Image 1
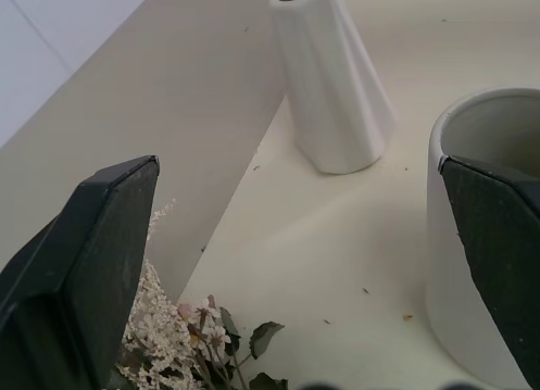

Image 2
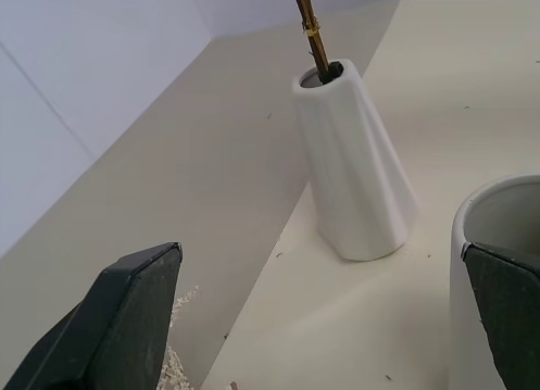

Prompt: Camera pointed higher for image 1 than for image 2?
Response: no

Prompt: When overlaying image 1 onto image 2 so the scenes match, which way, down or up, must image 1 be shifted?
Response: down

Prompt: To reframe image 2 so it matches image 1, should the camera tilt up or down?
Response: down

